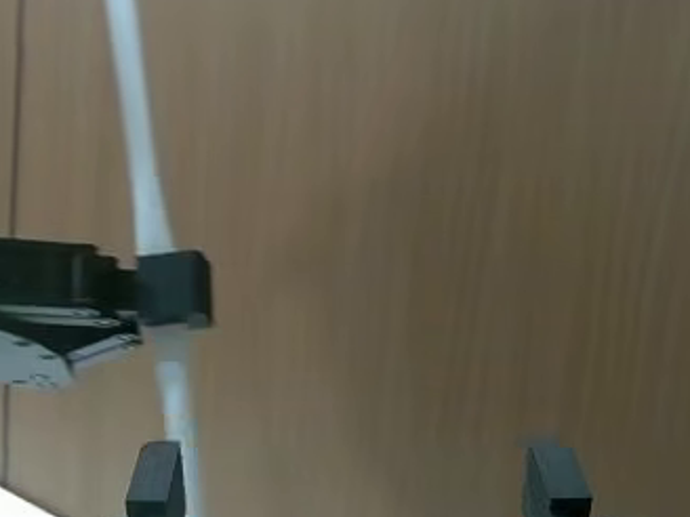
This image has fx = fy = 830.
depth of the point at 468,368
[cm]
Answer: 46.0 cm.
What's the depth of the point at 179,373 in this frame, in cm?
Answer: Its depth is about 22.8 cm.
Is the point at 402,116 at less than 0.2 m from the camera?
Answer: No
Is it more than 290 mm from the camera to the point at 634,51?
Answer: Yes
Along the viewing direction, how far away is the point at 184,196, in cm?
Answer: I'd estimate 57.6 cm.
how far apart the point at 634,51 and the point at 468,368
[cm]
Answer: 18.4 cm or so.
